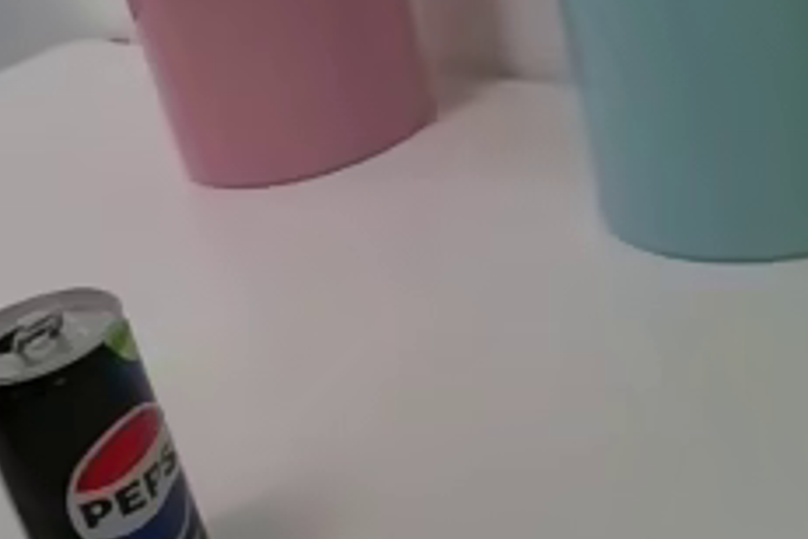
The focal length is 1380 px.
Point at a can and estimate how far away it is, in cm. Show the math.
Location: (64, 407)
Edges: (16, 504), (169, 442)
Size in pixels = sqrt((169 - 16)^2 + (504 - 442)^2) = 165 px
Actual size ≈ 4.7 cm
Depth = focal length * actual size / size in pixels = 1380 * 4.7 / 165 = 39.3 cm
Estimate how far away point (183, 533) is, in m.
0.414
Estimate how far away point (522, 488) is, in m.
0.445
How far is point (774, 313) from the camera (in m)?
0.497
